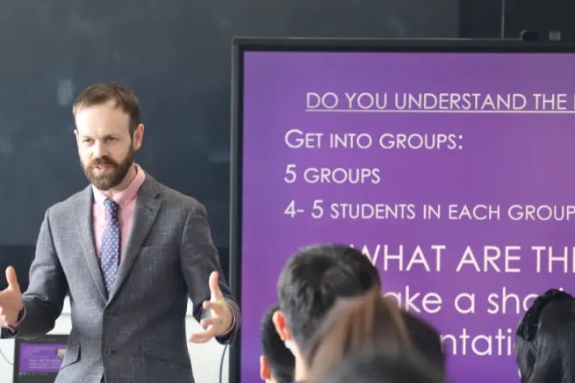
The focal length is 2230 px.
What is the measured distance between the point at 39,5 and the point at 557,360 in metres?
4.56

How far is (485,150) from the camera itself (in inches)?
354

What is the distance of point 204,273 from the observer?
6085 millimetres

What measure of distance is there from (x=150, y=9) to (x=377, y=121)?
128cm

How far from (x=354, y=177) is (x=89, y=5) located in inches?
60.1

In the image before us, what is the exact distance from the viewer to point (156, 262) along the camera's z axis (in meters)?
6.06

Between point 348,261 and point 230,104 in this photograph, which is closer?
point 348,261

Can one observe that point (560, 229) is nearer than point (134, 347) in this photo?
No

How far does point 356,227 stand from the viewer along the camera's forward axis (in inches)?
352

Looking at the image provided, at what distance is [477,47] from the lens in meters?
8.85

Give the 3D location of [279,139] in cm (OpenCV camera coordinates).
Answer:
(-3, -21, 895)

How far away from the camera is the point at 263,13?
9.63 meters

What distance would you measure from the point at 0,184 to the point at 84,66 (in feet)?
2.07

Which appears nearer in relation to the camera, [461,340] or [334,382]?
[334,382]

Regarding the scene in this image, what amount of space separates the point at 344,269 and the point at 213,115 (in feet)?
18.5

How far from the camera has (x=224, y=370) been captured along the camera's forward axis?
9.63m

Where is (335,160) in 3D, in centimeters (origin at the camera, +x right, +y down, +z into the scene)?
(19, -13, 896)

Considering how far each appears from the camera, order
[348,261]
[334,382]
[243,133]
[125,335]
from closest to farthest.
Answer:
[334,382], [348,261], [125,335], [243,133]

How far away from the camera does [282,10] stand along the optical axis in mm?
9634

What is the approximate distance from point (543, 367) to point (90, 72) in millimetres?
4354

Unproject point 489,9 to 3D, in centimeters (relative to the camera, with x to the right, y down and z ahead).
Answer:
(87, -78, 960)

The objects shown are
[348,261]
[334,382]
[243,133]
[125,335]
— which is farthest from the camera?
[243,133]

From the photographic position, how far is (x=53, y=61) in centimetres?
964
